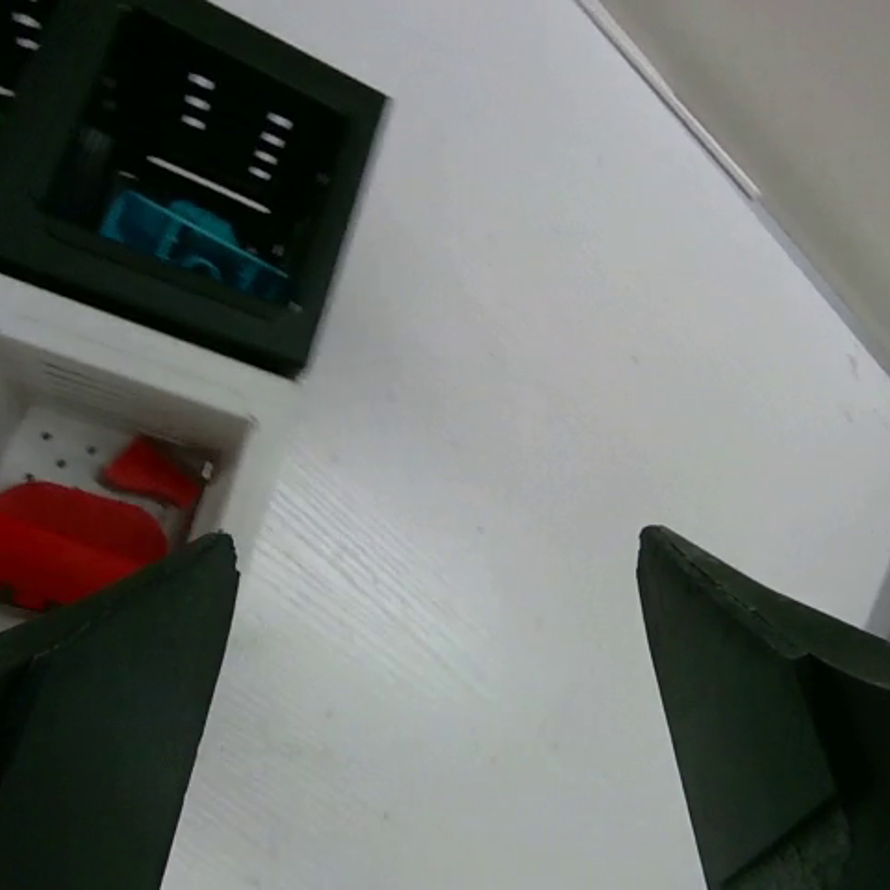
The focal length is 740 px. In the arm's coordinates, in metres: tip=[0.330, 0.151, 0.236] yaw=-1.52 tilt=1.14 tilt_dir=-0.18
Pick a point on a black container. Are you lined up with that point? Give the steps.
Black container: at (171, 130)
Where the gripper would land, going straight down: (244, 581)
Error right in the image ≈ -0.050 m
Error up in the image ≈ 0.173 m
Image right, in the arm's axes = (cos(yaw), sin(yaw)) = (cos(-1.52), sin(-1.52)) = (0.051, -0.999)
Image up, in the arm's axes = (-sin(yaw), cos(yaw)) = (0.999, 0.051)
Move = error right × image right + error up × image up = -0.050 × (0.051, -0.999) + 0.173 × (0.999, 0.051) = (0.170, 0.059) m
New position = tip + move = (0.330, 0.151) + (0.170, 0.059) = (0.500, 0.210) m
Distance to move = √(0.170² + 0.059²) = 0.180 m
Lined up (within 0.02 m)? 0.180 ≥ 0.02, so no
